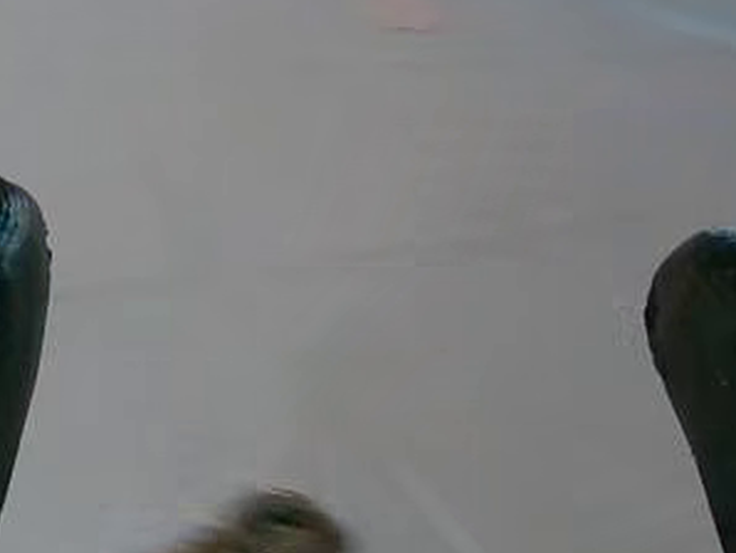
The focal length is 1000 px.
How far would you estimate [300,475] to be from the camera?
0.761 ft

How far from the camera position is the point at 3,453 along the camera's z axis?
86 millimetres

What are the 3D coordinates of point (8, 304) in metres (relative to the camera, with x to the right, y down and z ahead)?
(-0.031, 0.003, 0.084)

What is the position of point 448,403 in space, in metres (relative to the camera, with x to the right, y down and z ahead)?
(0.020, 0.032, 0.262)

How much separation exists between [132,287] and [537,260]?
0.13m

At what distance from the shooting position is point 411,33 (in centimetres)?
43.8

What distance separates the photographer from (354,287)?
29.0 cm

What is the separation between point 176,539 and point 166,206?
11.8 centimetres

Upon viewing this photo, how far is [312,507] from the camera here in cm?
22.6

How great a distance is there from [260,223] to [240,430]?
84 millimetres

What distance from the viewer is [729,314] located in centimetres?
9.2

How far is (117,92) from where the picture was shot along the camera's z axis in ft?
1.12

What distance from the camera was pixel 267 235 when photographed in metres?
0.30

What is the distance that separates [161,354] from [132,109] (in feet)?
0.39

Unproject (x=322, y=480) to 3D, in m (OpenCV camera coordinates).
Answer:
(-0.011, 0.047, 0.233)

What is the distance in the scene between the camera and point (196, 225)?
295 mm
